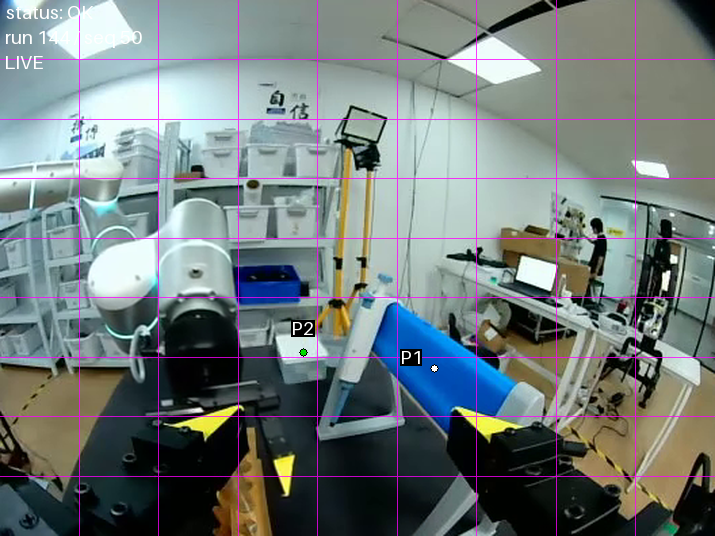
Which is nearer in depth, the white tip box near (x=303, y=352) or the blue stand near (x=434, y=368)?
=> The blue stand.
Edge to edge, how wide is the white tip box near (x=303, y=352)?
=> Roughly 4.6 in.
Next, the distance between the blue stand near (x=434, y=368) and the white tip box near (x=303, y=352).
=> Roughly 17.2 in.
